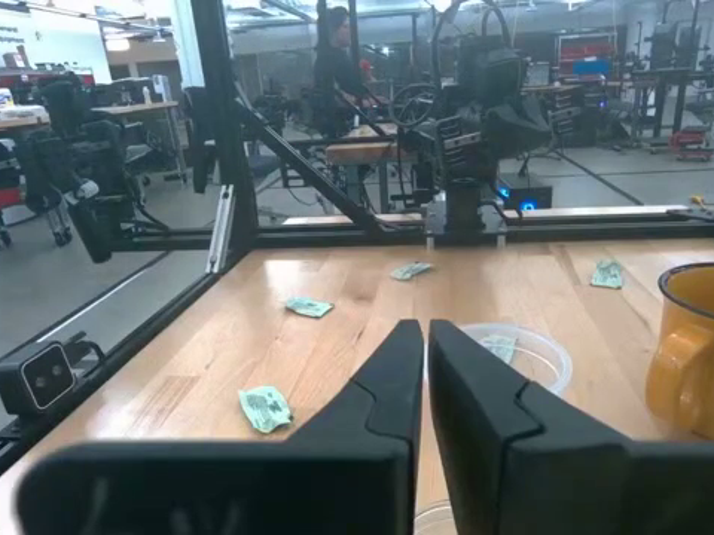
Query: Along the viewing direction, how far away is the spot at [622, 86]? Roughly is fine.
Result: Roughly 441 centimetres.
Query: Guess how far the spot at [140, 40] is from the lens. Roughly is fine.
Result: Approximately 466 centimetres.
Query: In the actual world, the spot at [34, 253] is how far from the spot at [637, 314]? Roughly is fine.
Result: About 456 centimetres.
